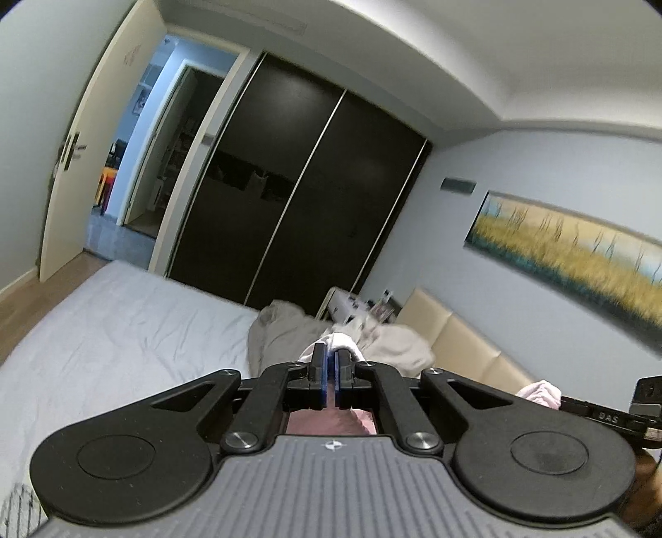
1. What depth does the camera see the point at [552, 265] at in cm?
I'd say 126 centimeters.
2. Camera distance of the point at [257, 158] in cm?
Looks like 241 centimeters.
3. In three-dimensional space, how far apart are the point at [295, 238] and the point at [171, 107] in cm?
They're about 243 centimeters apart.
4. What is the distance between the point at [458, 354] and the point at [383, 251], measured point to point in cm?
It's about 150 centimeters.
5. What distance is the point at [383, 251] from the camera at in cm?
That's 289 centimeters.
6. Need the farther of the point at [458, 354] and the point at [171, 107] from the camera.
The point at [171, 107], I'd say.
7. Depth-wise, the point at [295, 238] or the point at [199, 418]: which comes first?
The point at [199, 418] is closer to the camera.
